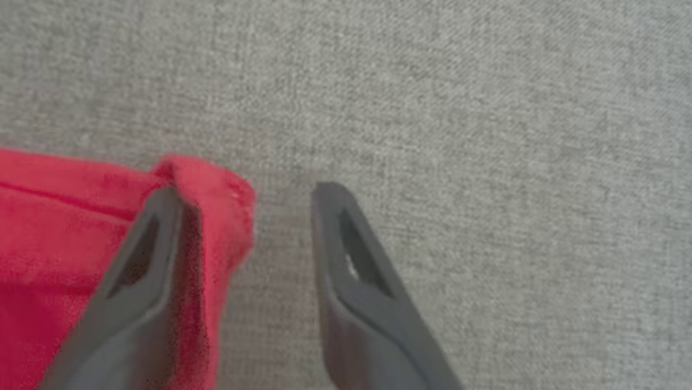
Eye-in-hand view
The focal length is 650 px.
(1) Can you tell how much farther the camera is from point (567, 46) than from the red hem located at (208, 189)?
Solution: 33 millimeters
(2) Can you tell how much farther the camera is from point (519, 343) than from point (46, 202)?
Solution: 28 millimeters
(3) Can you tell how much farther the camera is from point (680, 308) than from point (199, 177)?
Solution: 43 millimeters
(4) Can you tell how much farther the camera is from point (267, 133) than from point (157, 257)?
Solution: 22 millimeters
(5) How far is the red hem located at (208, 189) located from point (267, 133)?
Solution: 14 millimeters
(6) What is the distance between point (199, 177) and point (519, 343), measured point to point?
Solution: 69 millimeters
